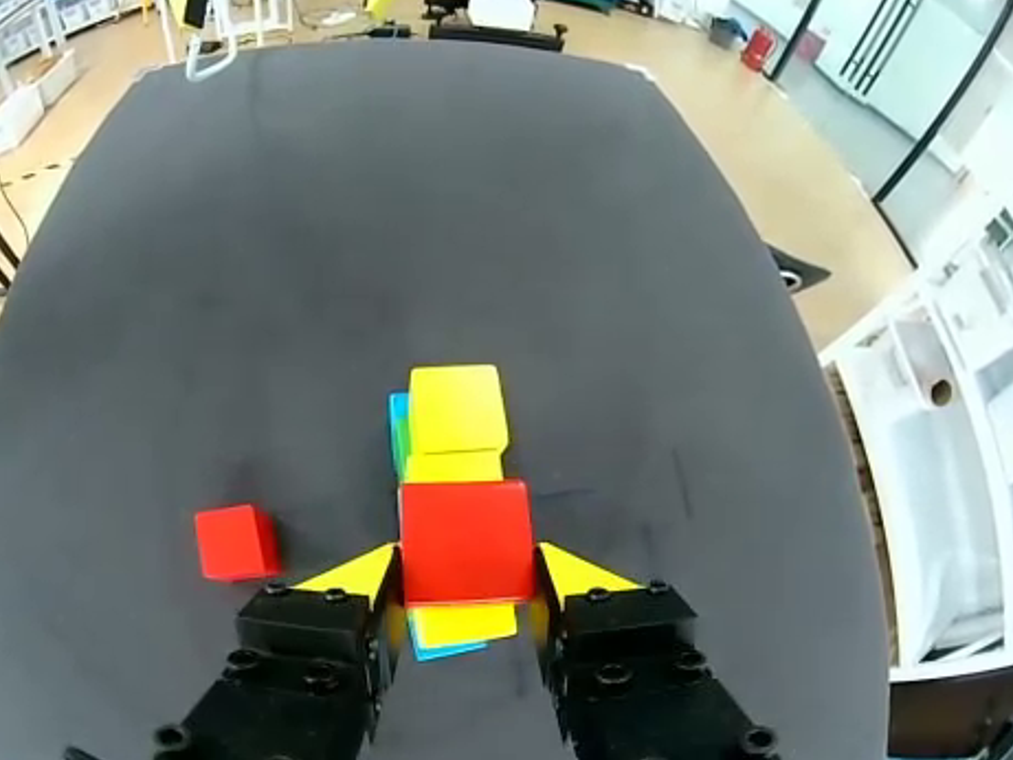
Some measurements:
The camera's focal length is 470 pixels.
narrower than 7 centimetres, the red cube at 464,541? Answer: Yes.
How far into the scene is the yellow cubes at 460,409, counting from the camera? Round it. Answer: Roughly 15 centimetres.
